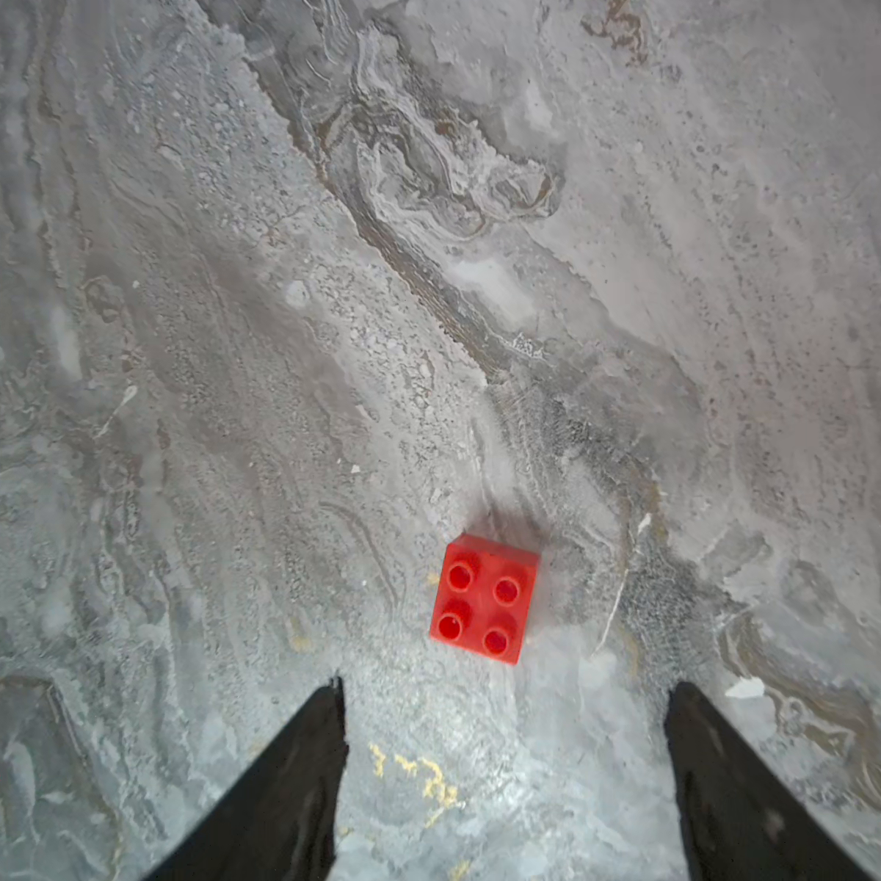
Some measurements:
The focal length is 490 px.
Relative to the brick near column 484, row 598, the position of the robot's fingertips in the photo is lower.
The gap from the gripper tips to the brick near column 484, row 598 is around 7.0 centimetres.
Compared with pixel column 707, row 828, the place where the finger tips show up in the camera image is higher.
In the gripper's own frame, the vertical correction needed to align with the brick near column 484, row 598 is 3.1 centimetres down.
